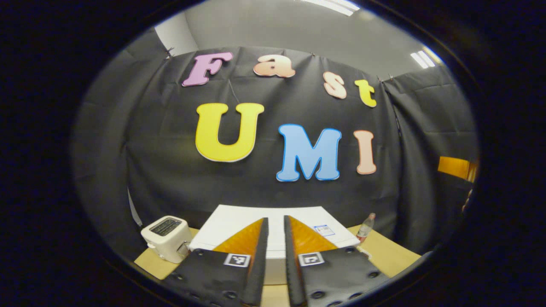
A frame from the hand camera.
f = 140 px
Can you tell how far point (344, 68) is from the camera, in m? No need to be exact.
0.77m

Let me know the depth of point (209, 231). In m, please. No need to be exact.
0.29m

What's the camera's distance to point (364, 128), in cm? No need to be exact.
76cm

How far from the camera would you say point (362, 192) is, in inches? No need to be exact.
28in

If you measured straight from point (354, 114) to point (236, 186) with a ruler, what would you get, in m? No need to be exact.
0.87m

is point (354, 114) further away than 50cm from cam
Yes

